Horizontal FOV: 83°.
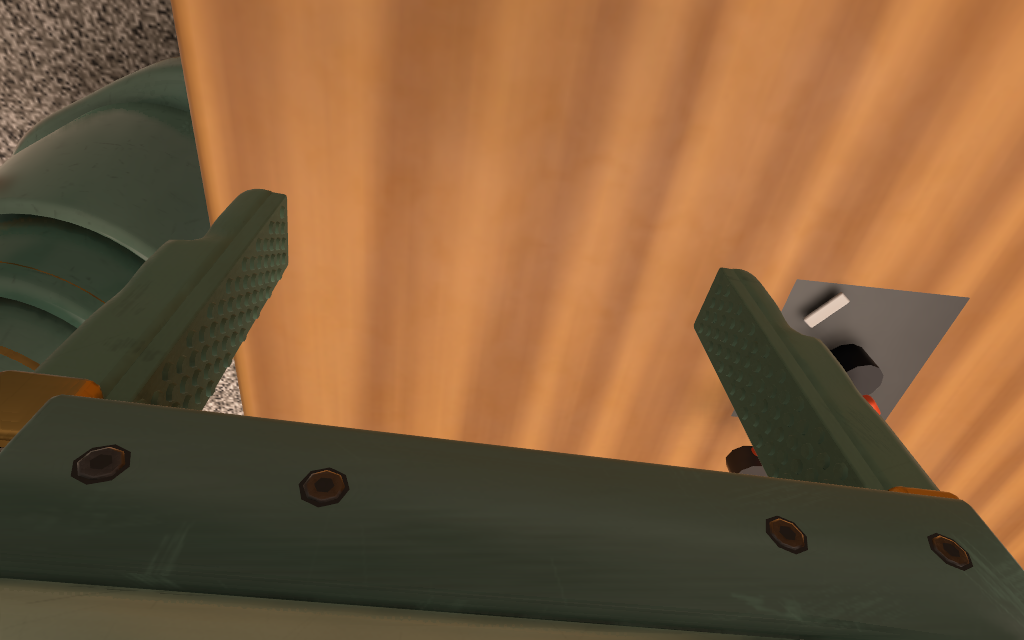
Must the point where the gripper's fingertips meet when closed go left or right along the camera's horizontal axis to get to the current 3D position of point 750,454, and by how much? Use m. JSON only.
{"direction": "right", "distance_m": 0.127}

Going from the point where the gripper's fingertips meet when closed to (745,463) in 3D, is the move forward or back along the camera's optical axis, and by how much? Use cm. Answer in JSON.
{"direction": "forward", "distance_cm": 15.1}

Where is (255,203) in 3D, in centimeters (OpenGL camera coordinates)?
(-5.8, 2.6, -13.0)

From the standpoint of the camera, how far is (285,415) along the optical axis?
330mm

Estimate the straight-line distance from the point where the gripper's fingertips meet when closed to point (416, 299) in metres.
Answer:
0.143

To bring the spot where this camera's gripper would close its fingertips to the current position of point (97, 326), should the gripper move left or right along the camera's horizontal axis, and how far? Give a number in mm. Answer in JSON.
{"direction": "left", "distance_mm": 62}

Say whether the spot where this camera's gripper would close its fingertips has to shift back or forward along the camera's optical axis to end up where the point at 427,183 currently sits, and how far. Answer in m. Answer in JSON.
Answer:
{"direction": "forward", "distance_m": 0.102}

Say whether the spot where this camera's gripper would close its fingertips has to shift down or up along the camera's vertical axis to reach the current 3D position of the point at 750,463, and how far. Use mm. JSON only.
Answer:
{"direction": "down", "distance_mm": 89}

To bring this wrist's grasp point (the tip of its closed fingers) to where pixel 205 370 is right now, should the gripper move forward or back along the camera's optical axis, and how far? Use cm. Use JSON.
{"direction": "back", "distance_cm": 4.9}

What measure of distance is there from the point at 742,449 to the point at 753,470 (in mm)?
12

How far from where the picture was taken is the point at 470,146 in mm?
245

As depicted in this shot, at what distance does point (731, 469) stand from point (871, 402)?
7.5 centimetres

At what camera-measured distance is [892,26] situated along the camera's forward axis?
0.730 feet

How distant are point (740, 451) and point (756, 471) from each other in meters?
0.013

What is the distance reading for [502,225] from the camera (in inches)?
10.47

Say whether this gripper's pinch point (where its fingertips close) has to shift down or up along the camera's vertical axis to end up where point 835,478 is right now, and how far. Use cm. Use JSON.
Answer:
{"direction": "down", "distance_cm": 4.2}

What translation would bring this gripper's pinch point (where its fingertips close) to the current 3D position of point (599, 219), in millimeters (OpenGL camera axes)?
(41, 32, -114)

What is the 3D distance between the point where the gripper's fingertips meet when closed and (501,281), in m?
0.131

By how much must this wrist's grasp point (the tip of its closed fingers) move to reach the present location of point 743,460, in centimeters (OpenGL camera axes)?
(12.3, -8.8, -15.3)

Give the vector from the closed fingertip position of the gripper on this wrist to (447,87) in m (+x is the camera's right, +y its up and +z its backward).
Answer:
(-0.024, 0.078, -0.079)
